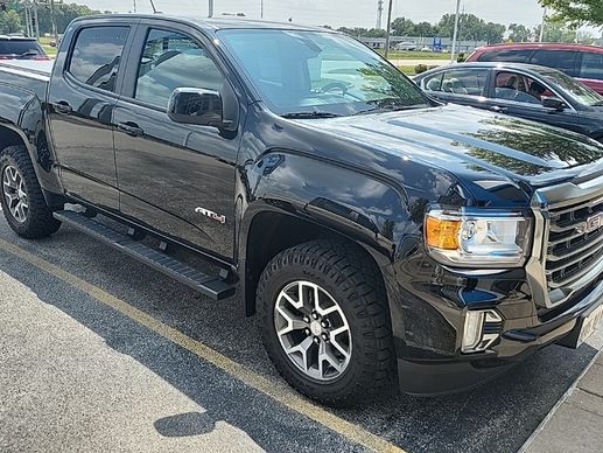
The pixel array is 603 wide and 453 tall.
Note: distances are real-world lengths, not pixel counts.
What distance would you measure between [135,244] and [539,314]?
2.75 meters

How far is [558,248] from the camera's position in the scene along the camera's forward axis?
8.89 ft

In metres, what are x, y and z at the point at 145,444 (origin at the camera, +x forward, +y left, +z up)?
(2.83, 0.73, -1.01)

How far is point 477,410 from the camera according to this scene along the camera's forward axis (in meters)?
3.20

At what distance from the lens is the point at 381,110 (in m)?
3.80

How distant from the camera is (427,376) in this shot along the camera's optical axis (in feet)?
8.94

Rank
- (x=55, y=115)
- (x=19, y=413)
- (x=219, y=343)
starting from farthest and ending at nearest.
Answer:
(x=55, y=115) → (x=219, y=343) → (x=19, y=413)

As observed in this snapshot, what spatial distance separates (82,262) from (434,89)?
19.7 ft

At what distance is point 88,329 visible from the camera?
3.96 m

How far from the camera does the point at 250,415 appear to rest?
3091 millimetres

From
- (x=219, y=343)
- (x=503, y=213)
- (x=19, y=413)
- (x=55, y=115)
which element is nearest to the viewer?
(x=503, y=213)

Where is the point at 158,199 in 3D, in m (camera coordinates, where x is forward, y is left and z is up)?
(3.97, 0.93, 0.18)

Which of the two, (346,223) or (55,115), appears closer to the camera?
(346,223)

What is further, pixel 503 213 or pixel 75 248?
pixel 75 248

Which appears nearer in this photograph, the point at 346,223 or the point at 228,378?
the point at 346,223

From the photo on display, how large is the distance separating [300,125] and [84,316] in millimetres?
2102

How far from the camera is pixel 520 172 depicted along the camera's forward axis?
2.73m

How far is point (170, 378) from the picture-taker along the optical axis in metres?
3.41

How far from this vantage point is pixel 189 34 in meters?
3.81

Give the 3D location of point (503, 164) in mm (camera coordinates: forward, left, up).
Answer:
(2805, -927, 287)

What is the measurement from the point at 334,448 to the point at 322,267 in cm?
84

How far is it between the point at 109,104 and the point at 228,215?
1.43 metres

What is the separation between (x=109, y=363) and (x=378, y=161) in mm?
2004
